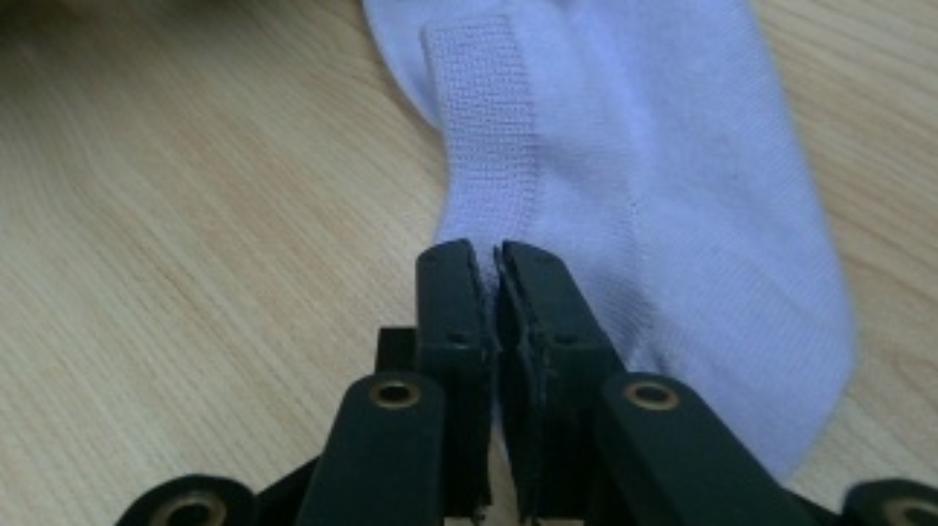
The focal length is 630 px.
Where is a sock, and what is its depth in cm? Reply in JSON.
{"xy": [567, 39], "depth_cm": 10.8}
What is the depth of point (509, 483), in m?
0.089
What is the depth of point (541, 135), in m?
0.099
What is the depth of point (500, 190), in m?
0.102
